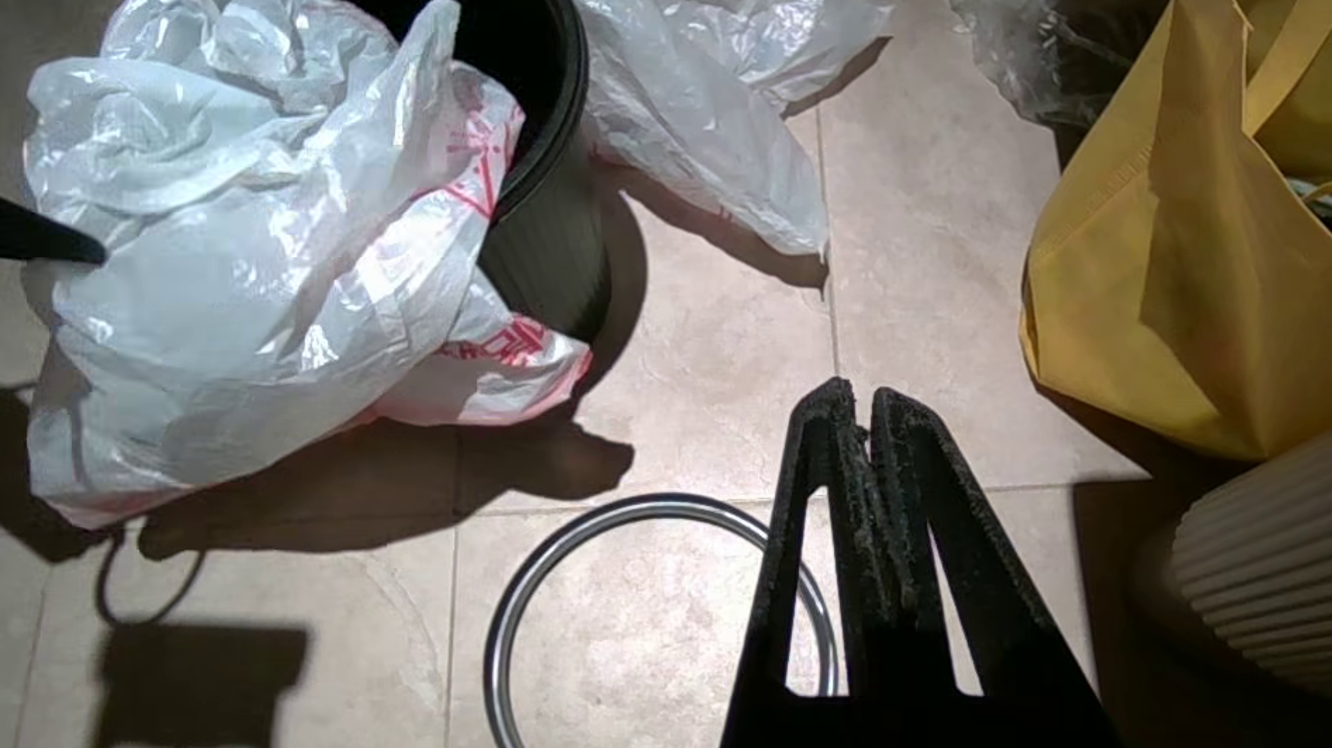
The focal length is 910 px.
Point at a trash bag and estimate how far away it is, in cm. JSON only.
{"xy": [269, 148], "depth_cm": 42.4}
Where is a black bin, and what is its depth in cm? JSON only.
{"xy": [519, 38], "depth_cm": 56.4}
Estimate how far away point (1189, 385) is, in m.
0.64
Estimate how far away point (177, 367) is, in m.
0.42
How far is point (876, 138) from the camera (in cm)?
81.3
